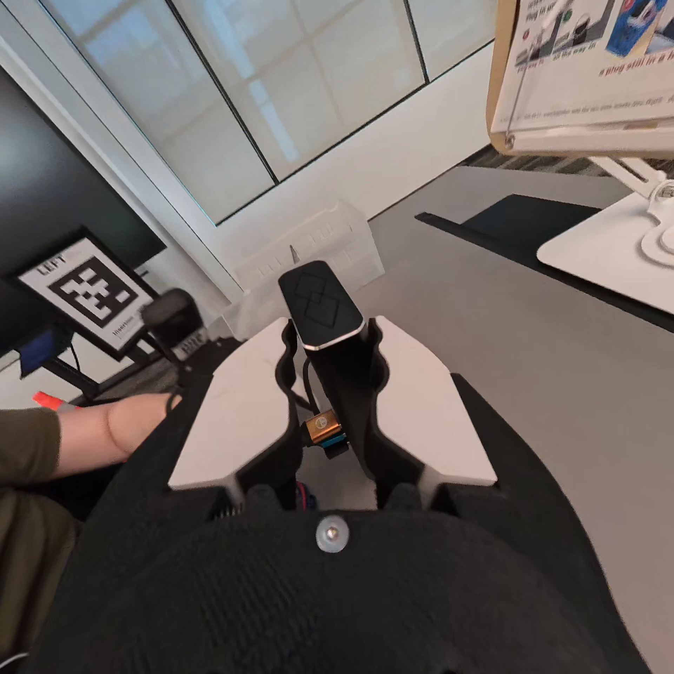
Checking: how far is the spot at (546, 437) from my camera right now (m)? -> About 0.21m.
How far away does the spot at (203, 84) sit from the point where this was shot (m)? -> 2.18m, roughly.
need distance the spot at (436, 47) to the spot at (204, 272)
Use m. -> 2.73m or so.
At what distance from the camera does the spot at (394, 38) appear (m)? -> That's 2.25m.
